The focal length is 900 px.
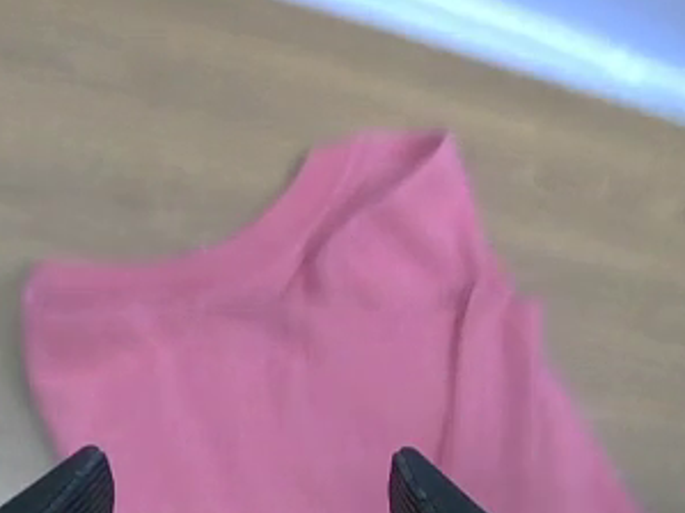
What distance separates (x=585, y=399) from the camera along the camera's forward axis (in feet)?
1.528

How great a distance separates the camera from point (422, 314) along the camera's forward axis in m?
0.440

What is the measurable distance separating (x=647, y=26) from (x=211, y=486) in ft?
1.198

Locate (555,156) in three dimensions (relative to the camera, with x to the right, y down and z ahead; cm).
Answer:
(11.7, -5.4, 51.6)

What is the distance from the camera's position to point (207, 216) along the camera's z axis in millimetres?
424

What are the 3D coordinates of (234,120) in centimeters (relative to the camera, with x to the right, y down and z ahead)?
(-5.4, -6.6, 44.8)

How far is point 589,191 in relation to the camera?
20.33 inches

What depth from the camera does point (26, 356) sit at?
0.370 meters

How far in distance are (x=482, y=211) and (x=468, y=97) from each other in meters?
0.068

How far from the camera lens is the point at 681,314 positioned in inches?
20.04

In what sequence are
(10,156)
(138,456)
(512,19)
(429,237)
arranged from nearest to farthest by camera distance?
(138,456)
(10,156)
(429,237)
(512,19)

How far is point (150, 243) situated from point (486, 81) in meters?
0.218

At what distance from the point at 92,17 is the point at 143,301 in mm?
145

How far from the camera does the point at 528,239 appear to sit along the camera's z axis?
0.489 metres

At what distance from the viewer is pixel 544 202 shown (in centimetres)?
50.1

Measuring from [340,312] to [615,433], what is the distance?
160 mm

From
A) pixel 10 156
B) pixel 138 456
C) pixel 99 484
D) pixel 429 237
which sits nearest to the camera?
pixel 99 484

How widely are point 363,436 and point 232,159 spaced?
14.7 cm

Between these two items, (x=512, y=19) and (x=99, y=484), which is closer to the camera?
(x=99, y=484)

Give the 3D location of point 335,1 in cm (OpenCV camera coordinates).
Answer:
(-0.5, -13.5, 49.7)

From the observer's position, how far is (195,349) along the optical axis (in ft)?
1.308

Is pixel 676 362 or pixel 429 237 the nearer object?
pixel 429 237

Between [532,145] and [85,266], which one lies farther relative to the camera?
[532,145]
